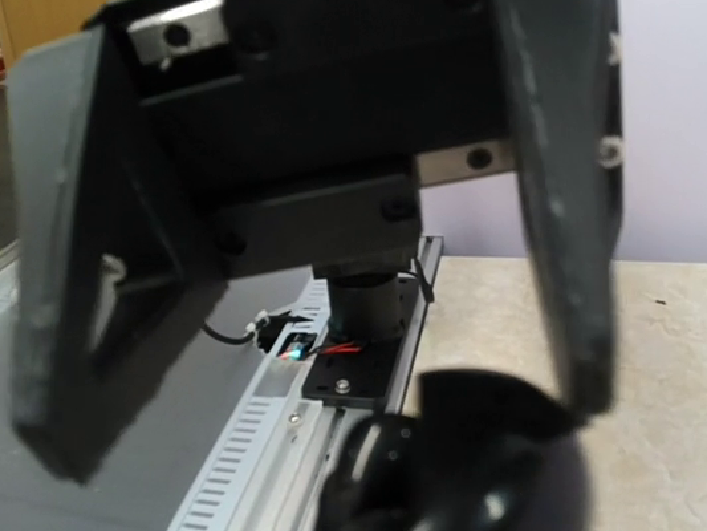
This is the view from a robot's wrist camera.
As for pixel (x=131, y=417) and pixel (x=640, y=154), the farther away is pixel (x=640, y=154).
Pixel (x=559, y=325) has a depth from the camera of 7.2 centimeters.
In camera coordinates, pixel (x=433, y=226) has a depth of 77.6 centimeters.
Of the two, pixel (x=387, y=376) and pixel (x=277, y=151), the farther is pixel (x=387, y=376).
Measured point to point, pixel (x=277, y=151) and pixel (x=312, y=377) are 42.2 centimeters apart.
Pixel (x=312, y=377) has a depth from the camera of 54.5 centimeters.
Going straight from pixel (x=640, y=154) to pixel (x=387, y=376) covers 38.2 centimeters.
